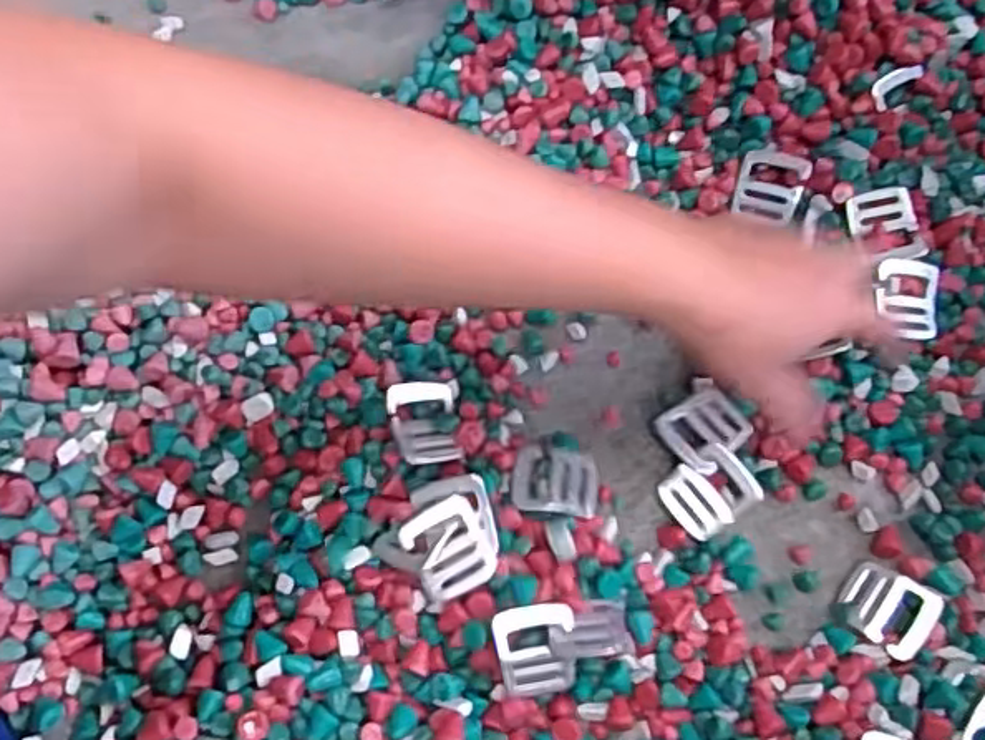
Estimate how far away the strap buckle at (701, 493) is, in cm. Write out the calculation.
Edge pixels: (672, 519), (745, 464)
Real size ≈ 4.7 cm
Size in the image = √((745 - 672)² + (519 - 464)²) = 91 px
Focal length ≈ 940 px
Depth = focal length × real size / size in the image = 940 × 4.7 / 91 = 48.5 cm
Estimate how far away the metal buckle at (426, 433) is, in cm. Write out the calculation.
Edge pixels: (424, 381), (424, 465)
Real size ≈ 4.4 cm
Size in the image = 465 - 381 = 84 px
Depth = focal length × real size / size in the image = 940 × 4.4 / 84 = 49.2 cm
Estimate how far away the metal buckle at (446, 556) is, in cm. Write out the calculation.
Edge pixels: (431, 505), (476, 589)
Real size ≈ 4.6 cm
Size in the image = √((476 - 431)² + (589 - 505)²) = 95 px
Depth = focal length × real size / size in the image = 940 × 4.6 / 95 = 45.5 cm
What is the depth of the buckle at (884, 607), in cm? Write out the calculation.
Edge pixels: (843, 583), (930, 636)
Real size ≈ 5.1 cm
Size in the image = √((930 - 843)² + (636 - 583)²) = 102 px
Depth = focal length × real size / size in the image = 940 × 5.1 / 102 = 47.0 cm
